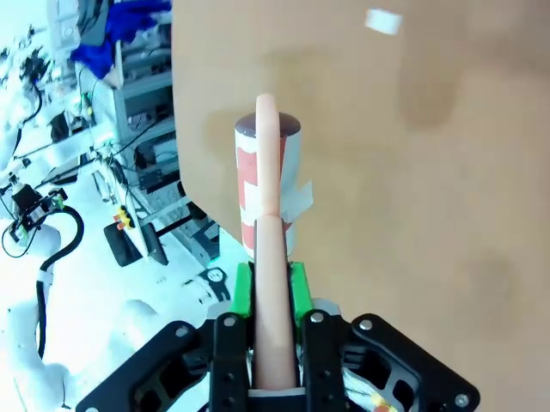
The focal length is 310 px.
Okay, the surface at [72, 32] versus the lint roller at [268, 172]: which one's closer to the camera?
Answer: The lint roller at [268, 172].
i need the depth for the surface at [271, 350]
A rough figure will do.
Answer: Approx. 11 cm.
I'm trying to tell which is farther from the camera, the surface at [421, 209] or the surface at [522, 160].
Answer: The surface at [421, 209].
Which sits closer to the camera, the surface at [239, 97] or the surface at [59, 341], in this frame?
Answer: The surface at [239, 97].
Estimate depth: the surface at [367, 258]. A rough figure will do.
Answer: Approx. 43 cm.
